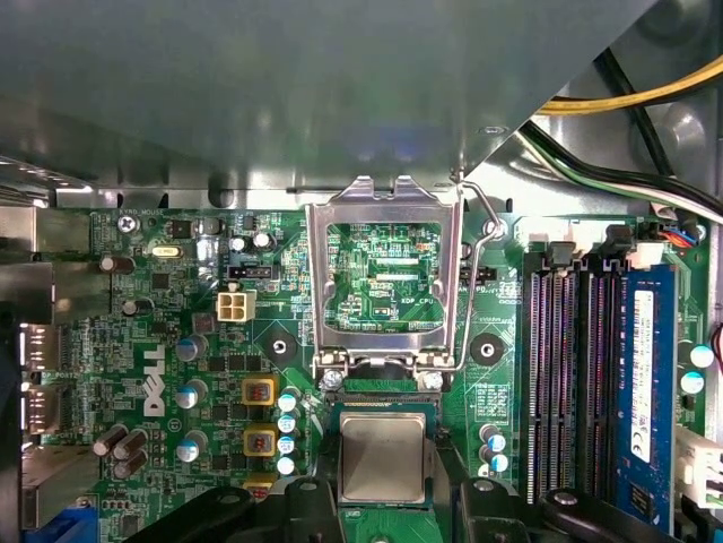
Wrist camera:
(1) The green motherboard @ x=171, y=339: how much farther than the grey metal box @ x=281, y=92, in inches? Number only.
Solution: 3.5
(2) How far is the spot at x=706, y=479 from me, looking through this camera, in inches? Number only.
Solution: 5.5
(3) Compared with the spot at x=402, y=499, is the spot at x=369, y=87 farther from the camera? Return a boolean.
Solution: False
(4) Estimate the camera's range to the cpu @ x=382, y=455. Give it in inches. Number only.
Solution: 6.1
